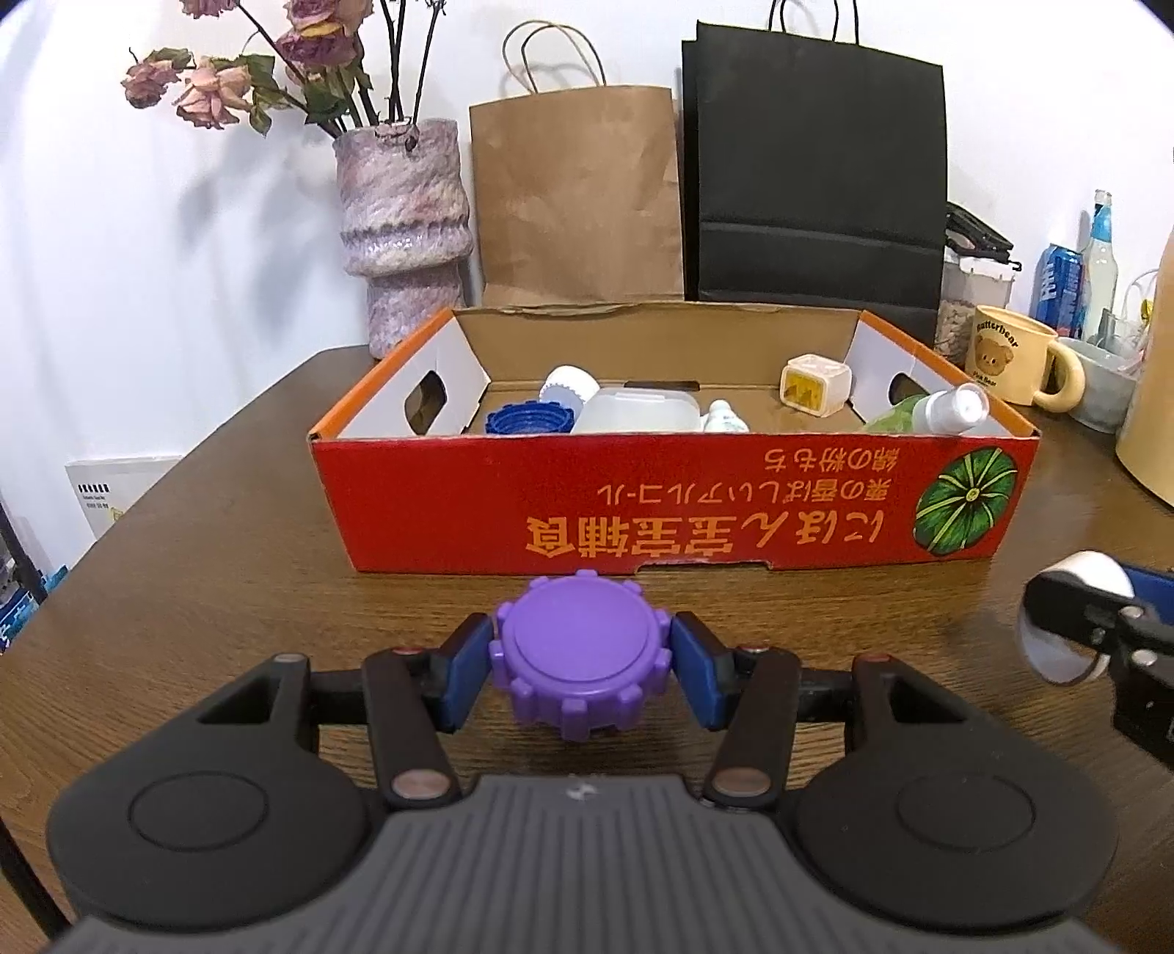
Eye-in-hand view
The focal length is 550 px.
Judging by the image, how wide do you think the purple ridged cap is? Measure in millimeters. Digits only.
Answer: 48
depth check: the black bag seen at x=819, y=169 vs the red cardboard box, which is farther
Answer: black bag
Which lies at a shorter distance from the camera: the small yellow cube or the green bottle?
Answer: green bottle
